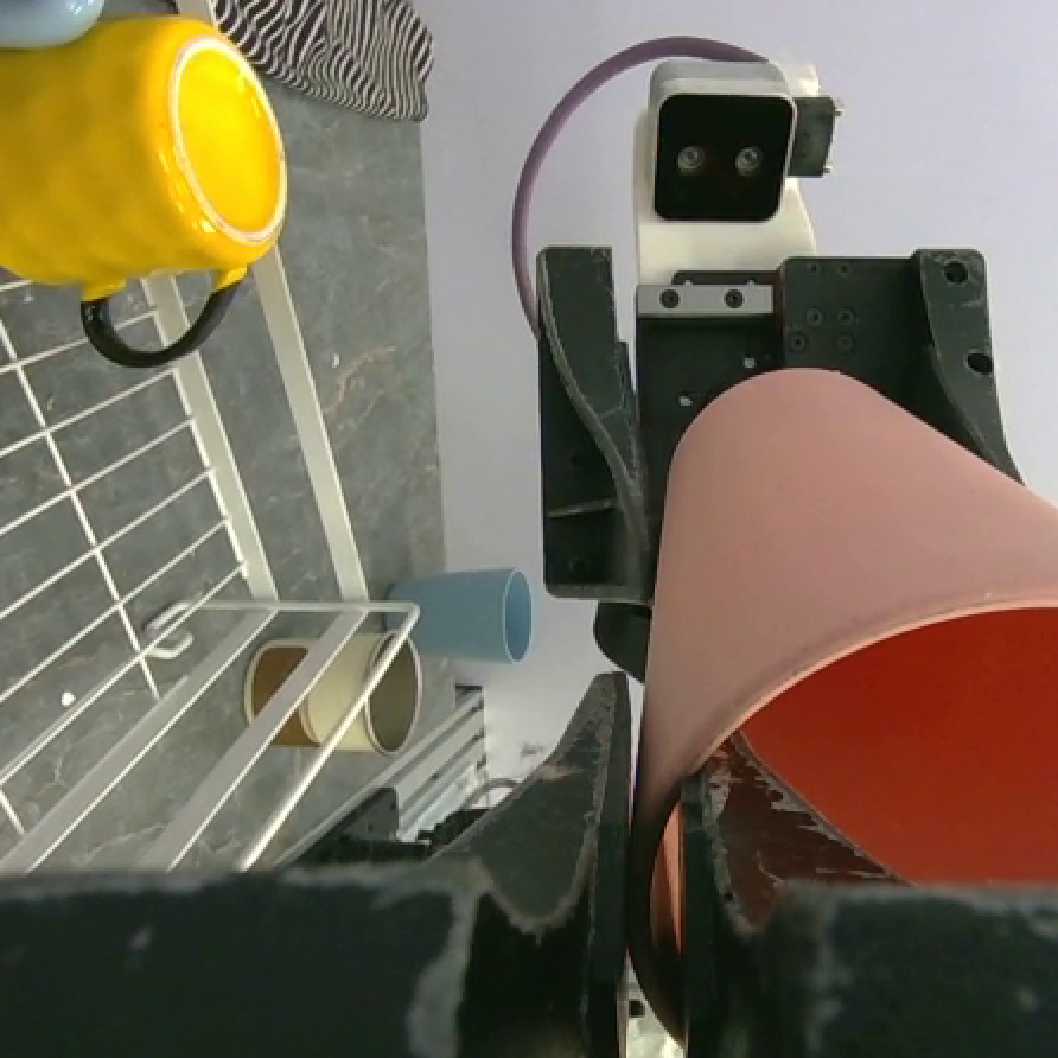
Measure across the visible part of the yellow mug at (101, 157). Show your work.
True span ≈ 12.2 cm
Edges: (86, 33), (126, 363)
Span in pixels = √((126 − 86)² + (363 − 33)²) = 332 px
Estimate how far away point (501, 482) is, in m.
0.89
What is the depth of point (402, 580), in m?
0.78
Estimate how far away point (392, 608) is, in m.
0.47
